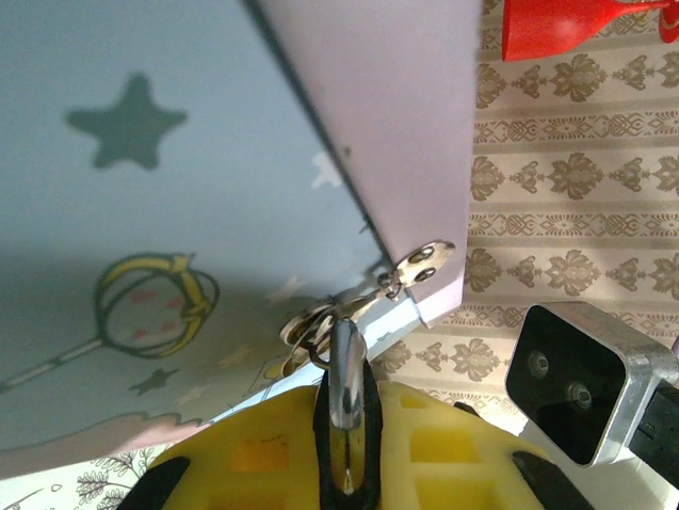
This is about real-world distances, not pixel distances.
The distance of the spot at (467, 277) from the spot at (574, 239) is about 161 mm.
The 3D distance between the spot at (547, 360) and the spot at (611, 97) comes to 598 mm.
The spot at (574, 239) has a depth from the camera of 600 mm.
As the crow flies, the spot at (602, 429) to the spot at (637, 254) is 572 mm.
